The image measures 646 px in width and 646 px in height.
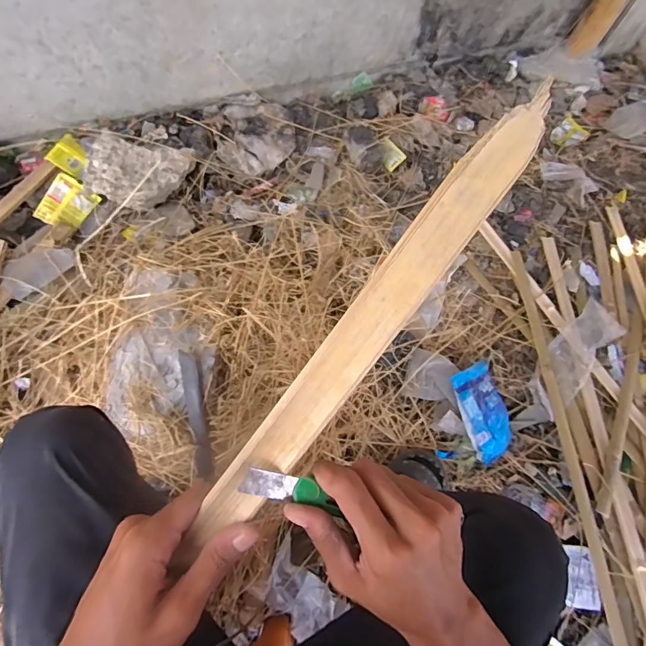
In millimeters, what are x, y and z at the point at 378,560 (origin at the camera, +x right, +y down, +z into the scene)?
(33, 143, 258)

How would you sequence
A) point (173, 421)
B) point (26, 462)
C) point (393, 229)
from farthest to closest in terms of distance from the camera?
point (393, 229) → point (173, 421) → point (26, 462)

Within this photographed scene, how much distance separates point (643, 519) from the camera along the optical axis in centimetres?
85.9

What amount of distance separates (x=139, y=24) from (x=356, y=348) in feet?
3.27

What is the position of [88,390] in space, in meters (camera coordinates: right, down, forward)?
(-0.437, 0.127, 0.795)

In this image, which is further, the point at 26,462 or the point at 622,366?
the point at 622,366

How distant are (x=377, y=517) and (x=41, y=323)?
2.856 feet

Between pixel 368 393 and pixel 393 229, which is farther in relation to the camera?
pixel 393 229

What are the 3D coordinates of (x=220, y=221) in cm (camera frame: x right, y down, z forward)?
(-25.4, -25.3, 106.0)

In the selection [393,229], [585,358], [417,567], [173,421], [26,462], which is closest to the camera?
[417,567]

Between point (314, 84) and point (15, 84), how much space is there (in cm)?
72.3

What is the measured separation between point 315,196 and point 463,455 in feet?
2.37

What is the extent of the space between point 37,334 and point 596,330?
119.9 cm

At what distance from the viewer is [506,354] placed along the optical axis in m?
1.00

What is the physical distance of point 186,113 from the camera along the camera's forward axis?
1.10 meters

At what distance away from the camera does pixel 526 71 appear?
53.56 inches

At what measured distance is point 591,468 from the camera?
0.88m

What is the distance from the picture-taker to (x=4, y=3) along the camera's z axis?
2.577ft

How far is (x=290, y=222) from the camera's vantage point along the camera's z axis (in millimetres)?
1065

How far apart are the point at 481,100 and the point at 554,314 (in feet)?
2.48

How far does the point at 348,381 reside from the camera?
274 millimetres

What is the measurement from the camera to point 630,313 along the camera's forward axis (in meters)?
1.05

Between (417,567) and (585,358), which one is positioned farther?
(585,358)
